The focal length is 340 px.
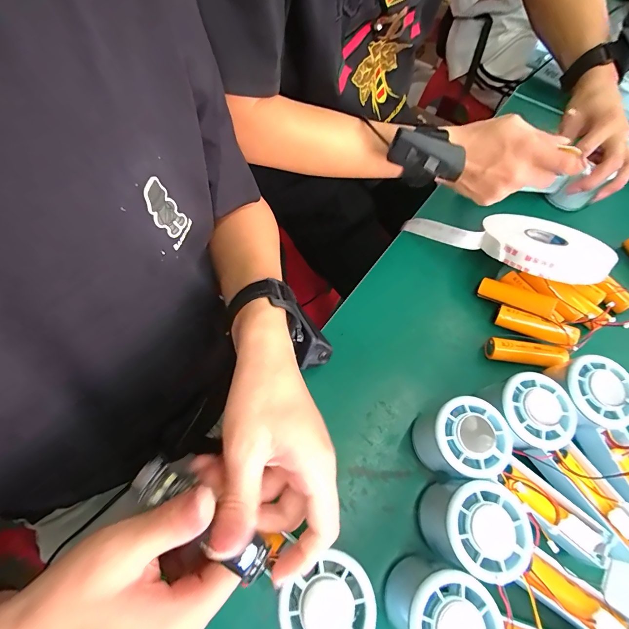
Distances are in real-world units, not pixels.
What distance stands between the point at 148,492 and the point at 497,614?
0.222 metres

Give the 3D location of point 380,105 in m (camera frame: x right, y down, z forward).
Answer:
(0.089, -0.286, 0.466)

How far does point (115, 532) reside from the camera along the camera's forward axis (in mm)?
176

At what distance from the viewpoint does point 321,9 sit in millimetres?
316

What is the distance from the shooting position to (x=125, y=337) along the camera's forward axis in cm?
22.8

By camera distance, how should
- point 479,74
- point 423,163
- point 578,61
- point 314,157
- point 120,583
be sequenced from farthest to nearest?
point 479,74
point 578,61
point 314,157
point 423,163
point 120,583

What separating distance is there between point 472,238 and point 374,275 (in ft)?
0.371

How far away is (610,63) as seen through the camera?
405mm

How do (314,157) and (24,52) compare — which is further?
(314,157)

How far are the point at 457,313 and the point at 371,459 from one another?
0.188 meters

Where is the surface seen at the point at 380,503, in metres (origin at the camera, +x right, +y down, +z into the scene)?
(0.055, 0.158, 0.285)

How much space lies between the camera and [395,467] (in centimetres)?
29.7

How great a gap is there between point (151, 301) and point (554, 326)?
1.160ft

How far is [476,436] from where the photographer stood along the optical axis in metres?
0.252

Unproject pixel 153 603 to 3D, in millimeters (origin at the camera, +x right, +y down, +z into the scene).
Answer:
(-81, 146, 172)

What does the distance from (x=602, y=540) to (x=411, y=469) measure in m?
0.139

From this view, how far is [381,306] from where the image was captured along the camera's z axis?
0.398m

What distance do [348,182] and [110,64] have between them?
17.89 inches

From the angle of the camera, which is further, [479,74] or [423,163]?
[479,74]

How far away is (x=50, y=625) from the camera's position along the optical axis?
15.5cm

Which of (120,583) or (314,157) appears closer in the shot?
(120,583)

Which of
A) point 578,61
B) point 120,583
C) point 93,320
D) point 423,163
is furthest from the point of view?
point 578,61

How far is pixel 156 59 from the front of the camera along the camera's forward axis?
198mm
